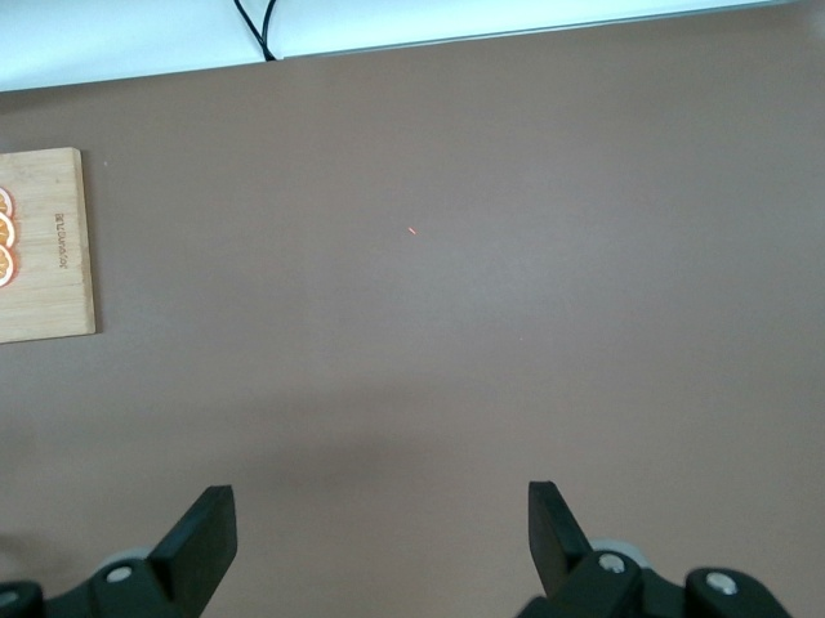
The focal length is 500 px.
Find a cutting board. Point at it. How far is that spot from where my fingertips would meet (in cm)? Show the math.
Where the fingertips would meet: pixel (382, 492), depth ≈ 16.4 cm
Cutting board: pixel (47, 303), depth ≈ 62.4 cm
Ahead = object depth - fingertip depth = 62.4 - 16.4 = 46.0 cm
Right of the fingertips ≈ -45.5 cm
Down from the fingertips ≈ -7.0 cm
Distance = √(ahead² + right² + down²) = √(46.0² + (-45.5)² + (-7.0)²) = 65.1 cm
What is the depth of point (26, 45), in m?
0.607
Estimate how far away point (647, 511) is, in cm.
61.8
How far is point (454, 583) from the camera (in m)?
0.621
